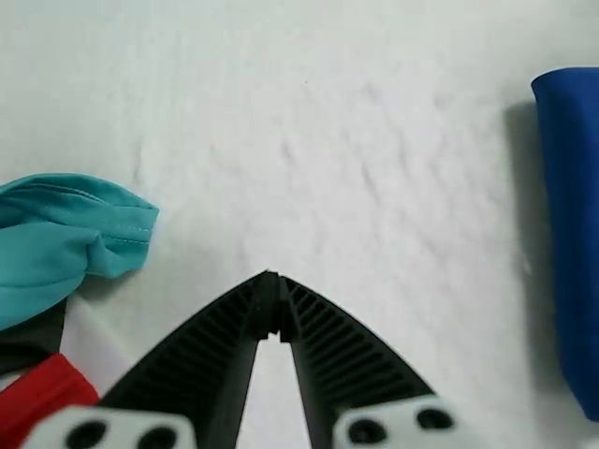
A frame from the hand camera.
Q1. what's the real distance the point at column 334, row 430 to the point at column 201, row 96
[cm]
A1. 17

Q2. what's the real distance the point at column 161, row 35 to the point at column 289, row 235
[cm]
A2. 12

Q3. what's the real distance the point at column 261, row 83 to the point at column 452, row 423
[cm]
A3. 17

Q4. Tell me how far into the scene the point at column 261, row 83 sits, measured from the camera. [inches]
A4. 8

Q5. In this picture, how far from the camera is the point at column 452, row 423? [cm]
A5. 8

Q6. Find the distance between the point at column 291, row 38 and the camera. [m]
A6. 0.21

